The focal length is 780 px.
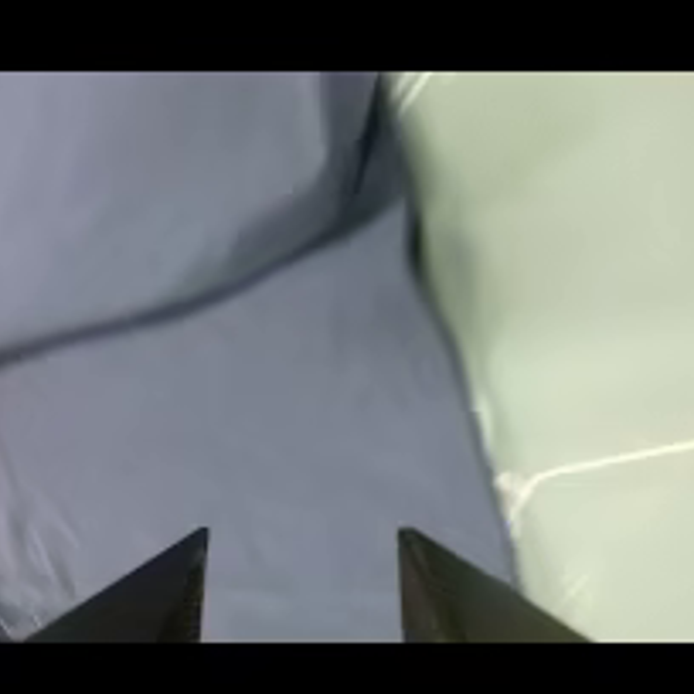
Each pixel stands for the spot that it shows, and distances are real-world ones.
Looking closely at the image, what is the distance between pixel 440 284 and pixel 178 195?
0.393 feet

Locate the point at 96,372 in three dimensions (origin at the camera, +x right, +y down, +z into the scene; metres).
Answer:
(-0.121, 0.012, 0.371)

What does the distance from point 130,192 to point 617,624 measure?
244mm

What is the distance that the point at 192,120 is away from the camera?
292mm

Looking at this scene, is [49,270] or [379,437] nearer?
[379,437]

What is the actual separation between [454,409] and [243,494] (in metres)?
0.12

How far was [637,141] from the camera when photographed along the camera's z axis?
7.88 inches

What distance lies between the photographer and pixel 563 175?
0.701ft

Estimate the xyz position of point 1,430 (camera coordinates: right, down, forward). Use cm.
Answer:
(-20.6, 4.9, 45.1)

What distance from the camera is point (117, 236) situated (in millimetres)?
338

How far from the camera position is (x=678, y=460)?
21.6cm

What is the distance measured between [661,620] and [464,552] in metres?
0.06

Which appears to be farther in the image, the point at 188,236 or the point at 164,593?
the point at 188,236

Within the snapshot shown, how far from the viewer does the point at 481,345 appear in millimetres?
242

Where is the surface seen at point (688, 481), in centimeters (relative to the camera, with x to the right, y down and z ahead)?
(9.2, 3.7, 21.6)

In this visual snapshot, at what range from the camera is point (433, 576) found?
0.16 m

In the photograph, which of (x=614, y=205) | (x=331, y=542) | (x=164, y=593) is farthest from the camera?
(x=331, y=542)

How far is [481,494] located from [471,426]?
0.078 feet

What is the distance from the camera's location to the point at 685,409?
211mm

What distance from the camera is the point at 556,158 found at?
8.40 inches

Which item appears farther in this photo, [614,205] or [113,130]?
[113,130]

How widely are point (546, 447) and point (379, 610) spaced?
0.10m

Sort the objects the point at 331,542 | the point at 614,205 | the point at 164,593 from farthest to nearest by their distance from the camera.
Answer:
the point at 331,542
the point at 614,205
the point at 164,593
